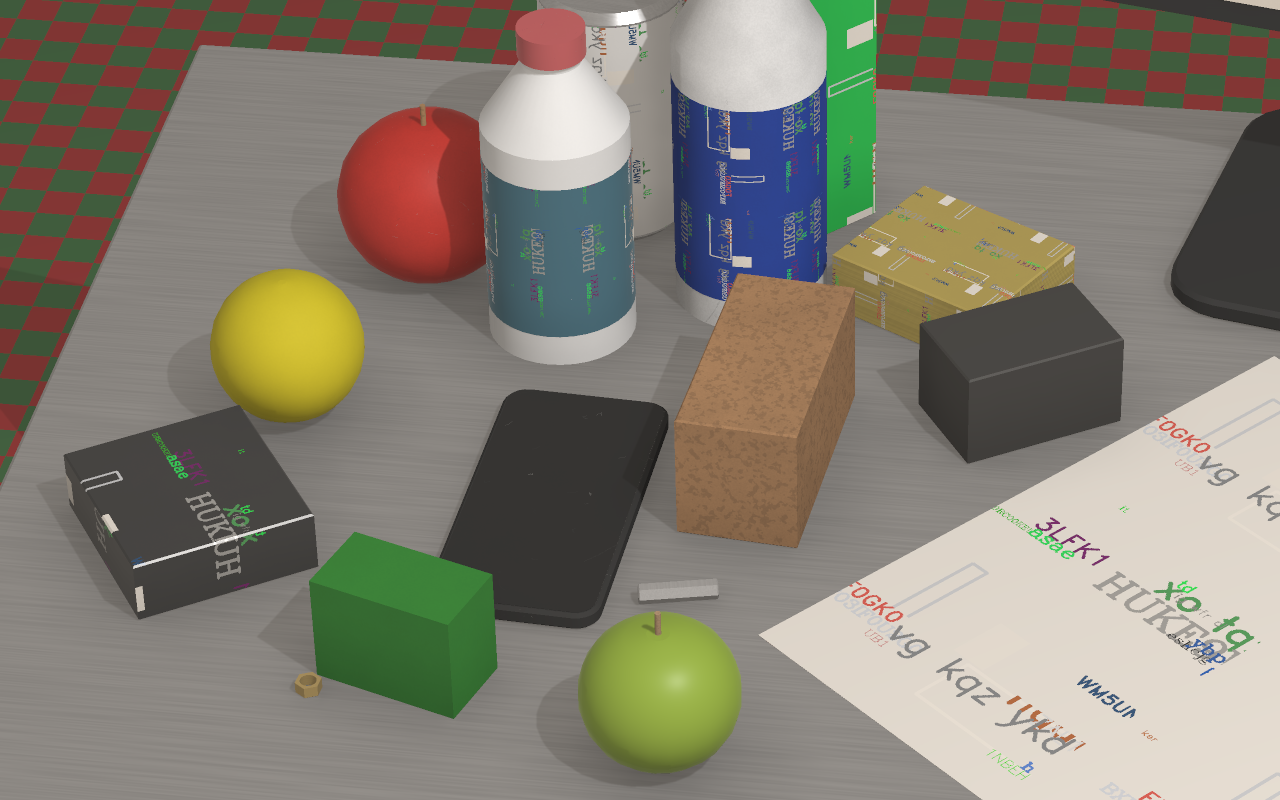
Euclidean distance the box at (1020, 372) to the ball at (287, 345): 0.3 meters.
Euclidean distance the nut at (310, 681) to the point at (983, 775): 0.3 meters.
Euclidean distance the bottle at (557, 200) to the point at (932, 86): 2.0 meters.
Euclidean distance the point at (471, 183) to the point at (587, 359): 0.1 meters.
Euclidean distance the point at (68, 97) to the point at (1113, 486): 2.2 meters.
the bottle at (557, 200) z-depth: 2.0 meters.
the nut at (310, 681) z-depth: 1.9 meters.
